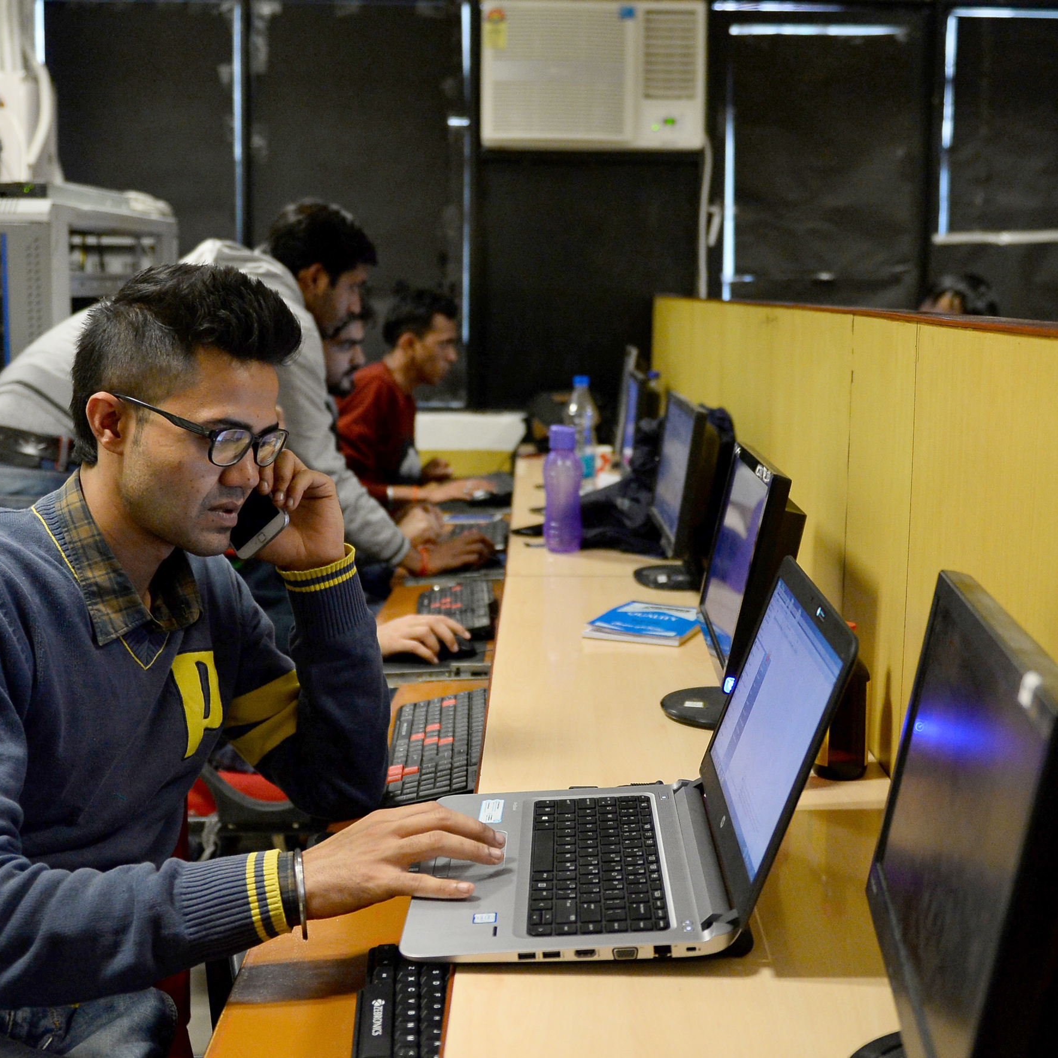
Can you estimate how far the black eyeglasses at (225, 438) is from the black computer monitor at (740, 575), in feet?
2.2 feet
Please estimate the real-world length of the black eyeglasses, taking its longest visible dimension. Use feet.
0.6 feet
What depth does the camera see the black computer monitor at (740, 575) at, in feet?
7.1 feet
